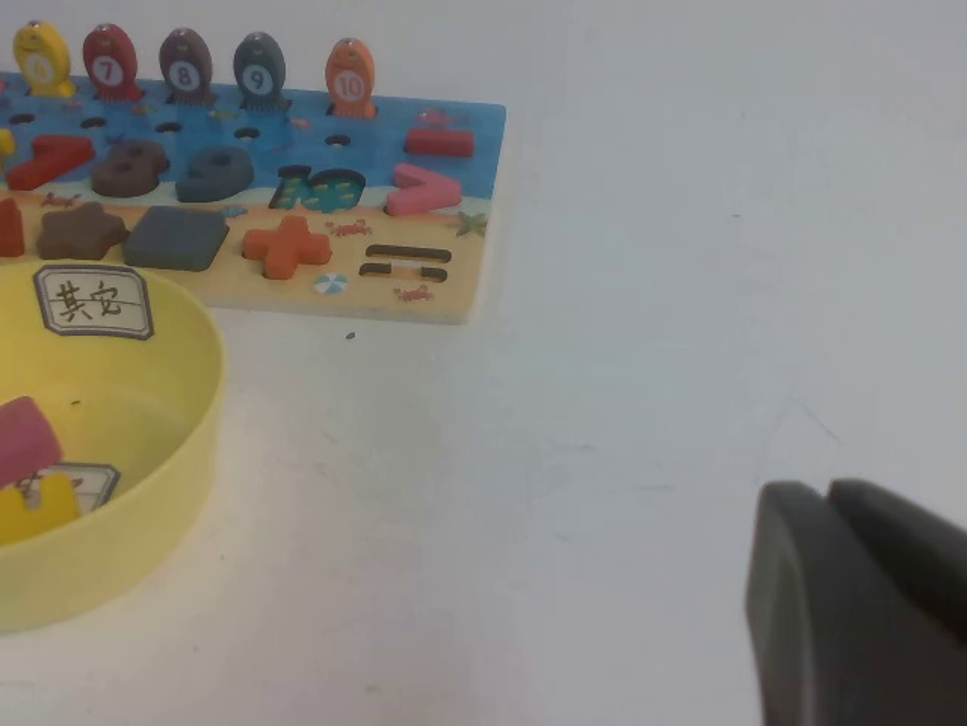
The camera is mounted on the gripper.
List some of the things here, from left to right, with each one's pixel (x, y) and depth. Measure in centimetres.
brown star block: [85, 232], 37.3 cm
yellow round bowl: [148, 410], 30.8 cm
dark gray square block: [165, 238], 37.1 cm
orange cross block: [281, 250], 36.5 cm
red rectangular block: [419, 141], 43.6 cm
pink block: [420, 189], 40.6 cm
wooden puzzle board: [426, 268], 37.0 cm

